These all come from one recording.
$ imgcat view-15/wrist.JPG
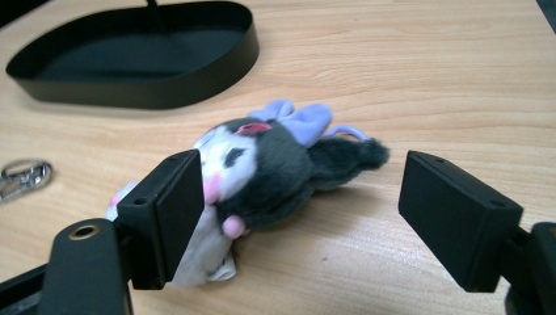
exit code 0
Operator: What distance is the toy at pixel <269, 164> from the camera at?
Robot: 13.5 centimetres
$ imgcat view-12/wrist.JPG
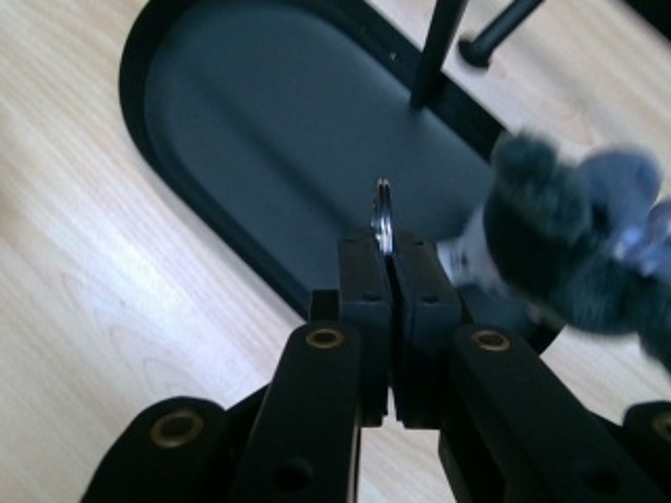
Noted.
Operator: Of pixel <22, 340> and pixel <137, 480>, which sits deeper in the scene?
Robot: pixel <22, 340>
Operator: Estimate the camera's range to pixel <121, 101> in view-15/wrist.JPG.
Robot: 26.0 centimetres
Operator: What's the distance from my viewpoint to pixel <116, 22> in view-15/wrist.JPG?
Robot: 38.0 centimetres
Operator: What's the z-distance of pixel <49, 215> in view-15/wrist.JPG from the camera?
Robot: 19.6 centimetres
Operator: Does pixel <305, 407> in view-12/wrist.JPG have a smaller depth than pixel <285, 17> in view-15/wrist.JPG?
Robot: yes
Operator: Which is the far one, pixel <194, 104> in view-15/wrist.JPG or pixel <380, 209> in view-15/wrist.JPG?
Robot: pixel <194, 104> in view-15/wrist.JPG
